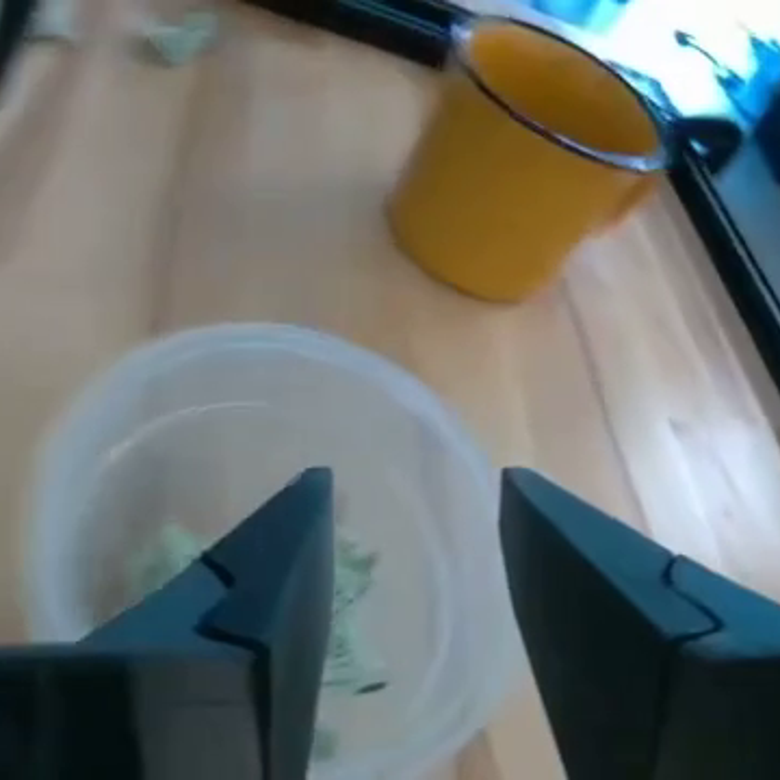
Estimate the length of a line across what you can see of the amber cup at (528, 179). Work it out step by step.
Real size ≈ 13.4 cm
Edges: (482, 299), (581, 47)
Size in the image = sqrt((581 - 482)^2 + (299 - 47)^2) = 271 px
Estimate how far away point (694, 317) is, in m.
0.42
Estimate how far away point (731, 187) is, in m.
2.87
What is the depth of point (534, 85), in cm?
35.1
